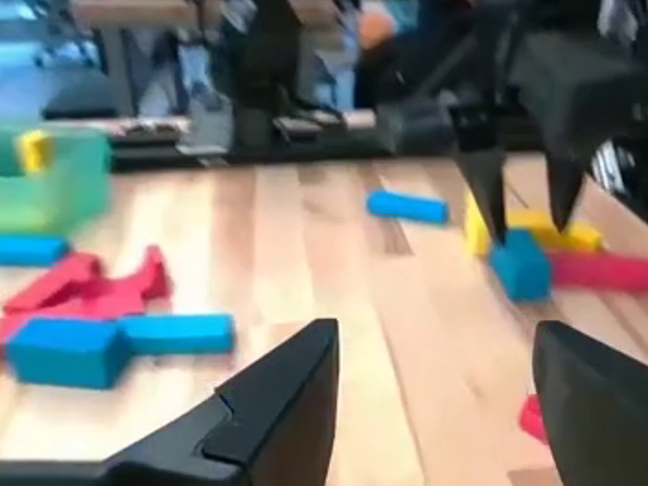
To wedge a folded napkin into the gap between the blue block near x=63, y=352 and the red block near x=604, y=269, which side of the blue block near x=63, y=352 should it go against, from the camera's view: right or left?
[a] left
[b] right
b
Which way would a fan aimed from the red block near x=604, y=269 at the blue block near x=63, y=352 push the air, right or left as seen by the camera?
[a] left
[b] right
a
